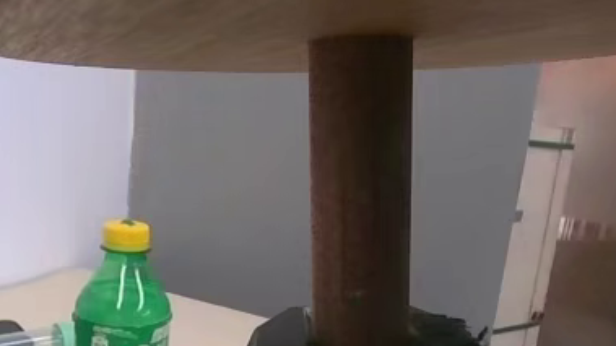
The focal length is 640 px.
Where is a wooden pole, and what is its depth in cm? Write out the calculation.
Pixel: (363, 299)
Opposite edges: (317, 344), (405, 344)
Span in pixels = 405 - 317 = 88 px
Physical span: about 1.1 cm
Depth = focal length * physical span / span in pixels = 640 * 1.1 / 88 = 8.0 cm
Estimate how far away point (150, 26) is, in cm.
6.6
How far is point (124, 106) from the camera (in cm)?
89.6
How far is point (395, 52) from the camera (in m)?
0.075
